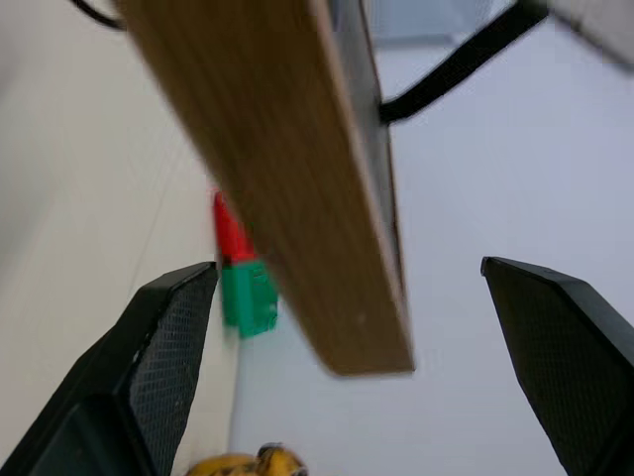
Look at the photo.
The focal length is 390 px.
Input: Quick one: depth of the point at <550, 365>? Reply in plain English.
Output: In camera coordinates, the point at <550, 365> has a depth of 7.6 cm.
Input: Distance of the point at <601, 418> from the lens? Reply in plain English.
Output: Seen from the camera, the point at <601, 418> lies at a depth of 6.3 cm.
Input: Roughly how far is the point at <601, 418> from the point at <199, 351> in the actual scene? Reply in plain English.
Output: A straight line from the point at <601, 418> to the point at <199, 351> would be 7.8 cm long.
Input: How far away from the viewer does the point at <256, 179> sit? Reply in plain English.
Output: The point at <256, 179> is at a depth of 8.1 cm.
